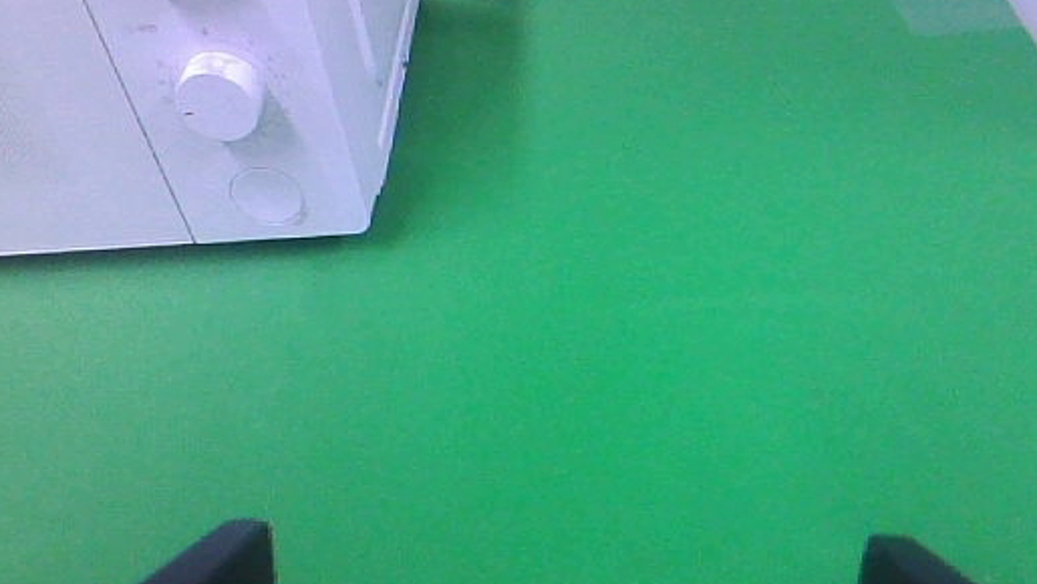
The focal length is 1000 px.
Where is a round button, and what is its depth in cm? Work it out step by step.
Location: (222, 89)
Endpoints: (207, 136), (234, 54)
Apparent span = sqrt((234 - 207)^2 + (136 - 54)^2) = 86 px
True span: about 3.9 cm
Depth = focal length * true span / apparent span = 1000 * 3.9 / 86 = 45.3 cm
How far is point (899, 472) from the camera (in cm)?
41.9
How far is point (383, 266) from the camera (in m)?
0.522
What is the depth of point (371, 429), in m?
0.451
